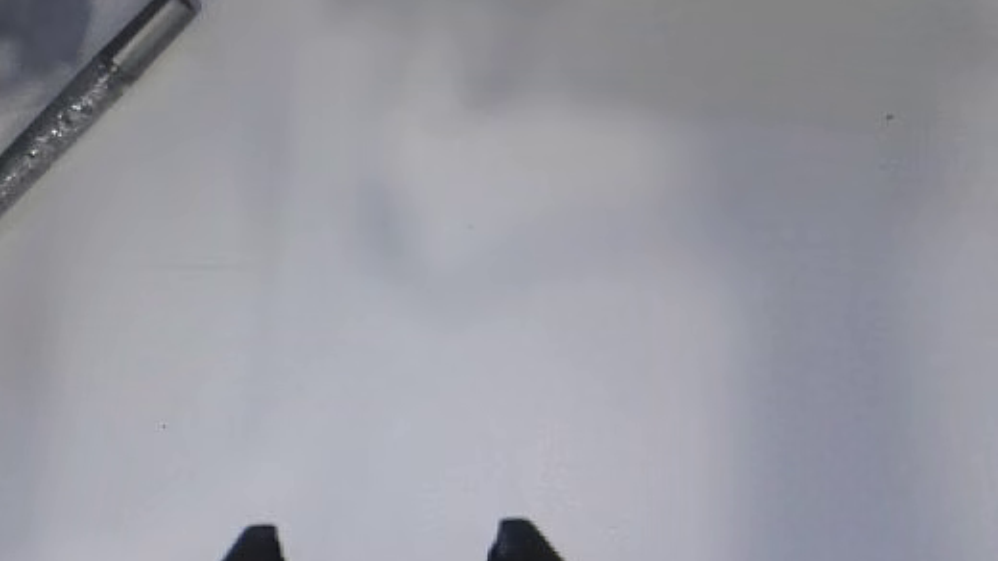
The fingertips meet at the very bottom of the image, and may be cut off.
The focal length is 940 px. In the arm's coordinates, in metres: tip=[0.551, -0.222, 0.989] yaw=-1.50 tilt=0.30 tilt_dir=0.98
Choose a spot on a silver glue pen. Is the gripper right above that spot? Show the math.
Silver glue pen: at (156, 27)
Going straight down, the gripper lands at: (506, 290)
Gap right in the image ≈ -0.116 m
Gap up in the image ≈ 0.081 m
Image right, in the arm's axes = (cos(yaw), sin(yaw)) = (cos(-1.50), sin(-1.50)) = (0.071, -0.997)
Image up, in the arm's axes = (-sin(yaw), cos(yaw)) = (0.997, 0.071)
Move = gap right × image right + gap up × image up = -0.116 × (0.071, -0.997) + 0.081 × (0.997, 0.071) = (0.073, 0.121) m
Target = tip + move = (0.551, -0.222) + (0.073, 0.121) = (0.624, -0.101) m
Length of the move = √(0.073² + 0.121²) = 0.141 m
Lined up (within 0.02 m)? 0.141 ≥ 0.02, so no
